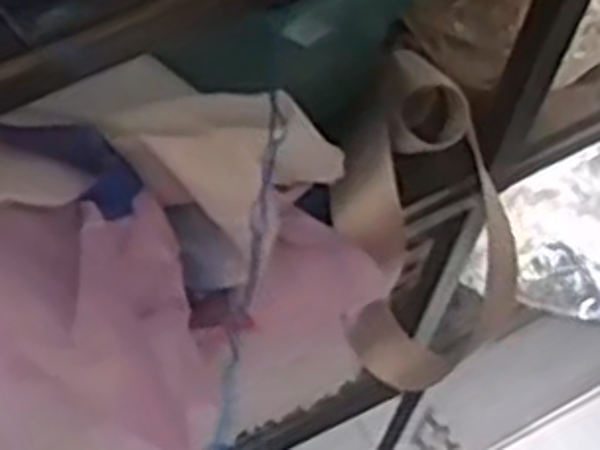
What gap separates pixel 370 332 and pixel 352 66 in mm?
153

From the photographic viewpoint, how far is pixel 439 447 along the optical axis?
46.17 inches

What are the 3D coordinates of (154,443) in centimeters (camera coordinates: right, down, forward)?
(-5.8, 8.8, 47.5)

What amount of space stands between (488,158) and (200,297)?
183 mm

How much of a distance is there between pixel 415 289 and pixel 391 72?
0.22 m

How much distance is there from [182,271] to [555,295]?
0.41m

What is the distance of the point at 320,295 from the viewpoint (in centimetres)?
58.2

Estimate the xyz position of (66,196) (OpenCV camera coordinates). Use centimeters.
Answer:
(-10.3, -1.3, 51.8)

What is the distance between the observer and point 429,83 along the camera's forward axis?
2.081ft

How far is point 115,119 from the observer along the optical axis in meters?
0.52

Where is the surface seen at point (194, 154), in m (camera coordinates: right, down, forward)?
(-0.046, -0.031, 0.515)

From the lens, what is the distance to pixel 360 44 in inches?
24.54

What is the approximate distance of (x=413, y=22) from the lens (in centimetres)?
63.0

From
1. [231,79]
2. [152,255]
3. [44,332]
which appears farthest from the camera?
[231,79]

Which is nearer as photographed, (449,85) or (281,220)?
(281,220)

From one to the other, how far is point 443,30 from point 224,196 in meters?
0.18

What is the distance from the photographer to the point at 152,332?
509mm

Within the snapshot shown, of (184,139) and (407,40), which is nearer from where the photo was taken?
(184,139)

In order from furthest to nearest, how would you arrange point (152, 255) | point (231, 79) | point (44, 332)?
1. point (231, 79)
2. point (152, 255)
3. point (44, 332)

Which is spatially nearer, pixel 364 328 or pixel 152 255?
pixel 152 255

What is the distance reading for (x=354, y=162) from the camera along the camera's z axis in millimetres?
631

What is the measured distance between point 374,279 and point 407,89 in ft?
0.37

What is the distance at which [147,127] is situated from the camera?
51.5 centimetres
